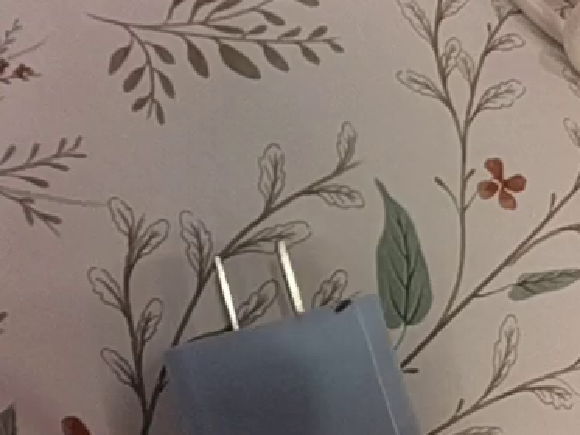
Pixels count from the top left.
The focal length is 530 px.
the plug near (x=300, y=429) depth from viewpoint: 8.1 cm.
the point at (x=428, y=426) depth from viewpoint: 11.3 cm.
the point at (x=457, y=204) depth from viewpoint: 12.7 cm.
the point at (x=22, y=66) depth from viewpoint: 12.4 cm.
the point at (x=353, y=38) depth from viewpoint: 13.6 cm.
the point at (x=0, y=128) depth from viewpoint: 12.0 cm.
